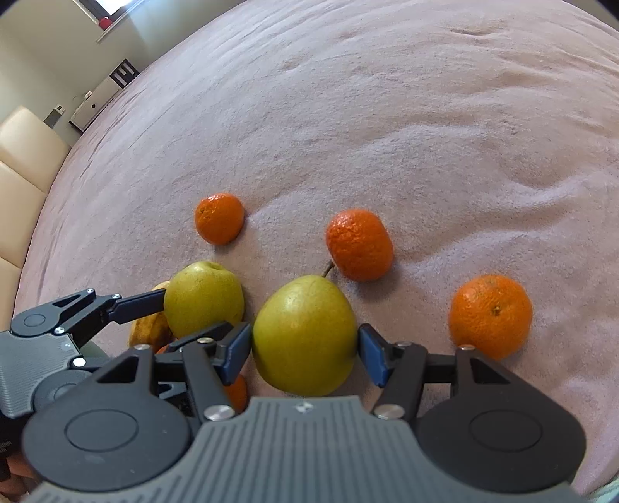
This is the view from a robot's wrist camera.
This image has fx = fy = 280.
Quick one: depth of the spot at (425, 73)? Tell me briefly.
Roughly 24.5cm.

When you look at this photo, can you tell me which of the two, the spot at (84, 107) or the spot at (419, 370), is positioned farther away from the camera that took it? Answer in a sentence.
The more distant is the spot at (84, 107).

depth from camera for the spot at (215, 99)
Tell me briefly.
42.9cm or so.

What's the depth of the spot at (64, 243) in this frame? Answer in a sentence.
Its depth is about 54.5cm.

